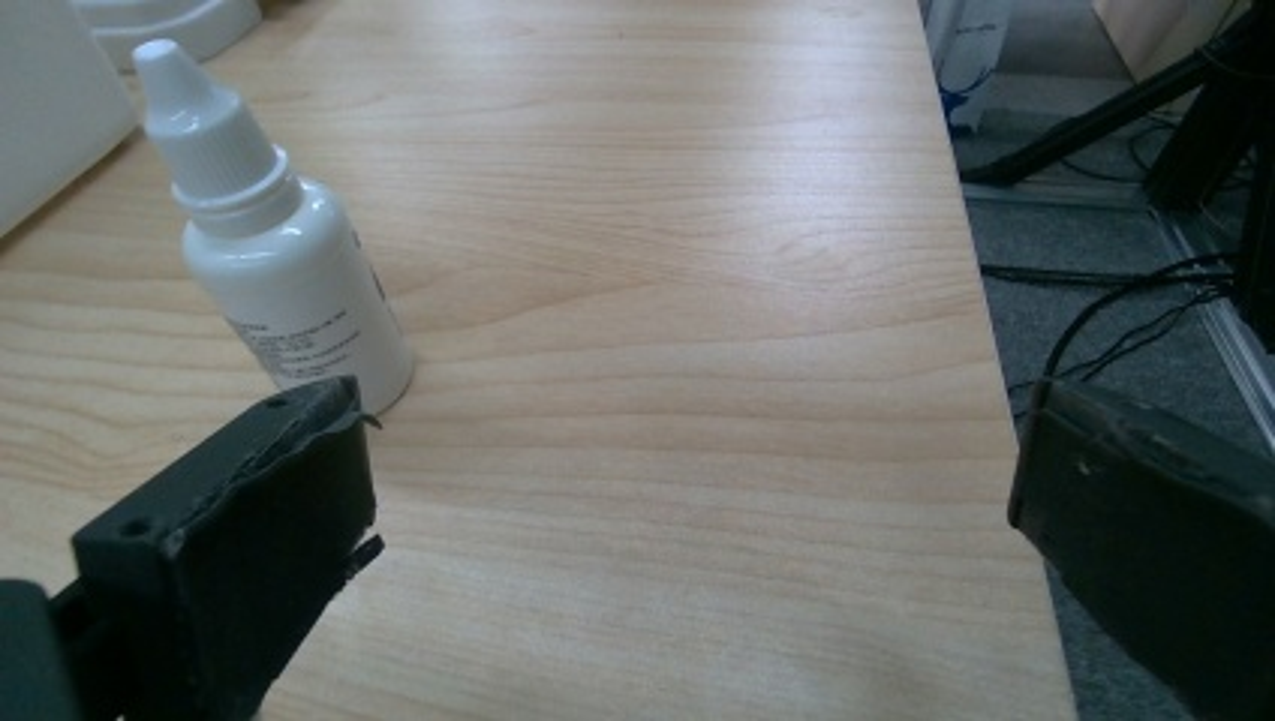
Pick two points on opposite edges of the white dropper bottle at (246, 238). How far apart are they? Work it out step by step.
Actual size: about 2.8 cm
Edge pixels: (197, 275), (321, 184)
Size in pixels = sqrt((321 - 197)^2 + (275 - 184)^2) = 154 px
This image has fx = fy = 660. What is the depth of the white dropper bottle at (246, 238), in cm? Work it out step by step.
Depth = focal length * actual size / size in pixels = 660 * 2.8 / 154 = 12.0 cm
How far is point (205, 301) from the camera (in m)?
0.19
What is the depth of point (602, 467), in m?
0.14
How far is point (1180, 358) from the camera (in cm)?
87.6
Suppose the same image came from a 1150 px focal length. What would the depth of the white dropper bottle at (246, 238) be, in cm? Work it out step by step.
Depth = focal length * actual size / size in pixels = 1150 * 2.8 / 154 = 20.9 cm
